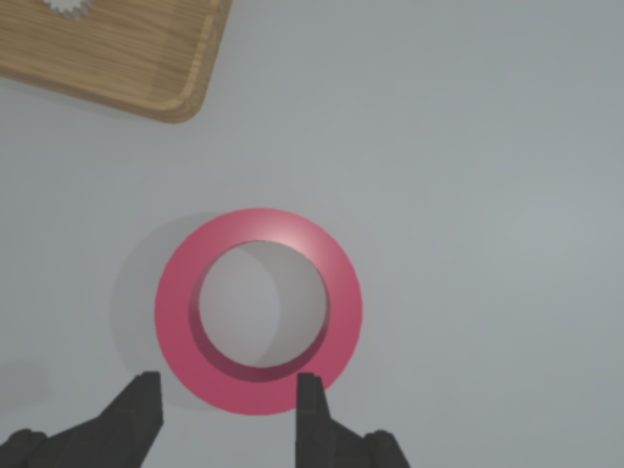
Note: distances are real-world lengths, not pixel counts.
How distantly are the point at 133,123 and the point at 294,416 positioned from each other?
0.200m

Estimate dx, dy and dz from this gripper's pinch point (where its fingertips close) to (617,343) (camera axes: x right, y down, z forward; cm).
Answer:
(22.3, 1.6, 11.3)

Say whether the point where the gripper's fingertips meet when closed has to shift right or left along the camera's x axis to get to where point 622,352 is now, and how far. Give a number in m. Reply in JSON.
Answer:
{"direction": "right", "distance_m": 0.226}

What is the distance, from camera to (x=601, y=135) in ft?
0.771

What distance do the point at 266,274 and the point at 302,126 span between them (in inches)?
3.69

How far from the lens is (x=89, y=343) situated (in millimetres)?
210

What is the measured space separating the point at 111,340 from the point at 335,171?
0.546ft

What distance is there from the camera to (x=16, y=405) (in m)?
0.206

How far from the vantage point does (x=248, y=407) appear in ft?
0.628

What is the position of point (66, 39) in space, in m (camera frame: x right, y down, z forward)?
(-0.144, -0.114, 0.211)

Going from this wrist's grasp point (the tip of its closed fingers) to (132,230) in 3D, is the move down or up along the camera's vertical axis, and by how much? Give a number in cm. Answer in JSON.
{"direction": "up", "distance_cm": 5.6}

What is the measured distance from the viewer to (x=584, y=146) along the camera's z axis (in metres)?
0.234

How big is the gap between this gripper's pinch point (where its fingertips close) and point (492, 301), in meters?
0.178

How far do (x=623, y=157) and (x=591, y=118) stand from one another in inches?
1.30

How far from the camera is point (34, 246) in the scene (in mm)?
209

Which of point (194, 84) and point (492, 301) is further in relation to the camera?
point (492, 301)

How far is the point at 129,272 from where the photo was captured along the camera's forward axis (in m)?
0.213

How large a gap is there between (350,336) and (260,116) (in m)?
0.140

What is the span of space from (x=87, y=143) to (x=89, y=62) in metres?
0.047

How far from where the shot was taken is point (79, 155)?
0.213m

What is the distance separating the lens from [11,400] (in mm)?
206

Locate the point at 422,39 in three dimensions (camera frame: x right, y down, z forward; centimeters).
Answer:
(7.0, -12.3, 22.9)

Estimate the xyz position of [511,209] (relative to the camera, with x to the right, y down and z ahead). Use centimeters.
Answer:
(12.7, -1.6, 22.9)

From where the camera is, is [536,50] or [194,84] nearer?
[194,84]

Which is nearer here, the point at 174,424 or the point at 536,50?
the point at 174,424
